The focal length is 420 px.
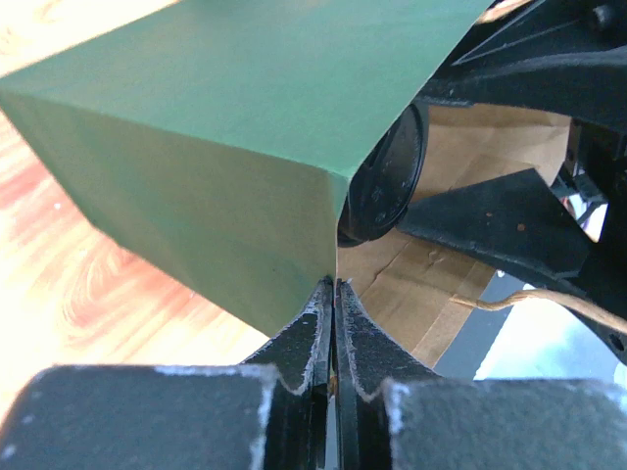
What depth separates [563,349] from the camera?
1.634 feet

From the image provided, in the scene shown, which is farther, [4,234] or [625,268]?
[4,234]

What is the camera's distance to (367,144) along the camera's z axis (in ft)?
0.344

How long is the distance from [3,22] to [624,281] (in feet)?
1.461

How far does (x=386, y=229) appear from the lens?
0.681 ft

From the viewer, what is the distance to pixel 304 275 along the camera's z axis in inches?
5.58

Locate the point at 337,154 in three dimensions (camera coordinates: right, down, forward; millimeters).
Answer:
(6, -20, 105)

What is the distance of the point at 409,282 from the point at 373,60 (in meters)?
0.115

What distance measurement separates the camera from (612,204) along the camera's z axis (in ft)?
0.510

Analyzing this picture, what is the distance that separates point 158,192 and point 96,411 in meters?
0.151

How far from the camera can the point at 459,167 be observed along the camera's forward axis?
0.235 meters

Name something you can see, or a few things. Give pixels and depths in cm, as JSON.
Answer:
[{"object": "matte green paper bag", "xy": [199, 137], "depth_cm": 12.5}]

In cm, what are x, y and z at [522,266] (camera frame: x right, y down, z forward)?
(9.1, 1.4, 17.8)

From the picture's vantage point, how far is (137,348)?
33.0 cm

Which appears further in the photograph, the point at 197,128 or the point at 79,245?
the point at 79,245

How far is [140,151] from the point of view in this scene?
15.7 centimetres

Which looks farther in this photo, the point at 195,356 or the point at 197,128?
the point at 195,356

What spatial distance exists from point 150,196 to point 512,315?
43.7 cm
